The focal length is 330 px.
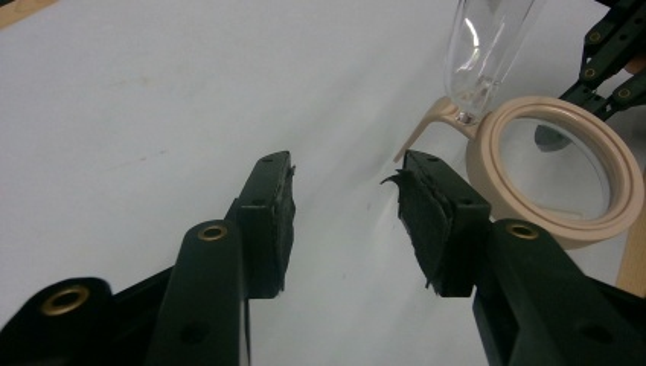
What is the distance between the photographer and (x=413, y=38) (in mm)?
334

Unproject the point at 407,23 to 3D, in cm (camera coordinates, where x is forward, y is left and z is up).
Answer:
(34.4, -8.8, 16.7)

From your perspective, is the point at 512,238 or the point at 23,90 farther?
the point at 23,90

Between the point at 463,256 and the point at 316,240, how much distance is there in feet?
0.499

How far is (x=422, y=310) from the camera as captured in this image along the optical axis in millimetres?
214

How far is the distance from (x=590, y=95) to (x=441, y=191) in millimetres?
182

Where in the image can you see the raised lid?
[488,52]

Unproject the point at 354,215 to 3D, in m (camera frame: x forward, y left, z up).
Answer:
(0.237, -0.022, -0.023)

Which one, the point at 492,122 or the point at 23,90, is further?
the point at 23,90

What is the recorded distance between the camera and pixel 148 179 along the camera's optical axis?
229 millimetres

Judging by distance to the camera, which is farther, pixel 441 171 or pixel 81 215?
pixel 81 215

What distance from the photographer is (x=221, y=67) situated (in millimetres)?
284

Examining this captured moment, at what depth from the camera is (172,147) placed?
9.57 inches

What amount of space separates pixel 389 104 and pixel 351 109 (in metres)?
0.036

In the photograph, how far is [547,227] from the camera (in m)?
0.147

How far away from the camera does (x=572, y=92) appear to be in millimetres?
206

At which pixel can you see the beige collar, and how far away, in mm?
[555, 173], 278 mm

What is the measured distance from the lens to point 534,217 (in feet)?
0.487

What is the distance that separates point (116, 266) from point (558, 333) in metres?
0.224
